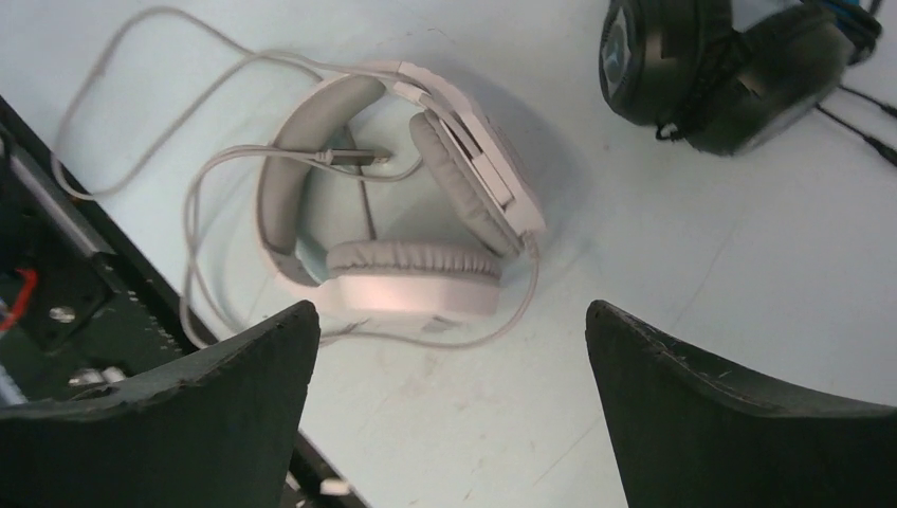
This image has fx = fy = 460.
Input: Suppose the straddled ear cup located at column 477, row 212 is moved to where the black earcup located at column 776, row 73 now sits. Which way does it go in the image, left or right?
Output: right
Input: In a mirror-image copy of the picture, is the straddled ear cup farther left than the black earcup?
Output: no
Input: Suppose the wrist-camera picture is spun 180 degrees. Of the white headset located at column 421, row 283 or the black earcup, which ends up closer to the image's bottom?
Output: the black earcup
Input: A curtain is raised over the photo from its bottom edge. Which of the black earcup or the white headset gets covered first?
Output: the white headset
